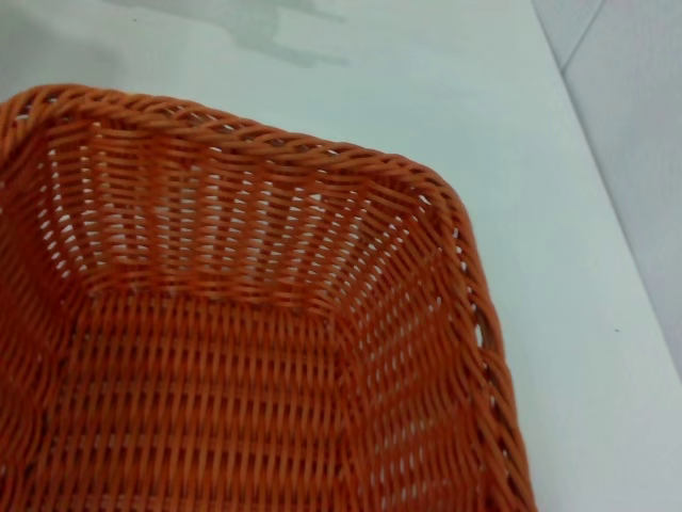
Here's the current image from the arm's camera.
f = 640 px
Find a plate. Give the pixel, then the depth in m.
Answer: plate not found
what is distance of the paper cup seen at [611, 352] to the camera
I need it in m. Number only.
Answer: can't see any paper cup
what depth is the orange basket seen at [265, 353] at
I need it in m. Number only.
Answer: 0.311
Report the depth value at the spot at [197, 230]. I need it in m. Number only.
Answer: 0.296
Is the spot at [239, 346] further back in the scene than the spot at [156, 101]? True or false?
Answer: true
